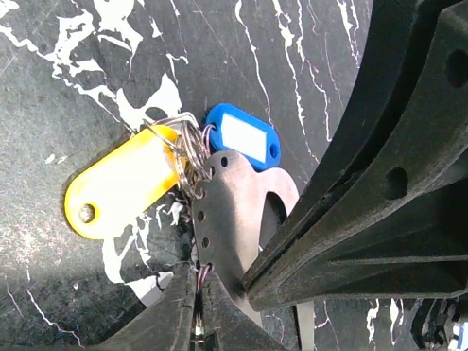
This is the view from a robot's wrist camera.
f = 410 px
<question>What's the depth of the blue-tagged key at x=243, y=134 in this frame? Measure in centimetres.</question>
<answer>Approximately 16.9 cm</answer>
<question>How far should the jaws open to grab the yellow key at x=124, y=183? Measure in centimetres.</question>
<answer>Approximately 2.2 cm</answer>
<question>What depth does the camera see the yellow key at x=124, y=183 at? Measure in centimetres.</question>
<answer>Approximately 13.0 cm</answer>
